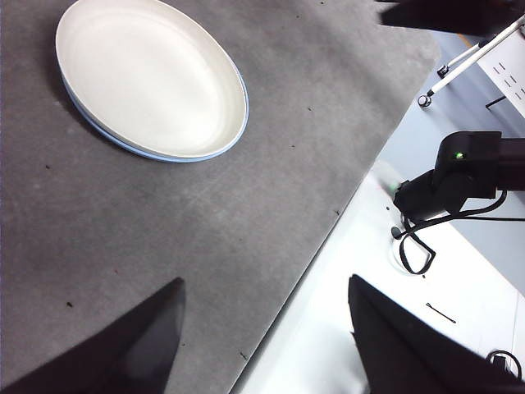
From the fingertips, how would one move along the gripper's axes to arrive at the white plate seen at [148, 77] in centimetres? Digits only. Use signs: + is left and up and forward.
13.5, 5.0, 33.5

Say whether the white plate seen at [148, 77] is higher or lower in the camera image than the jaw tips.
higher

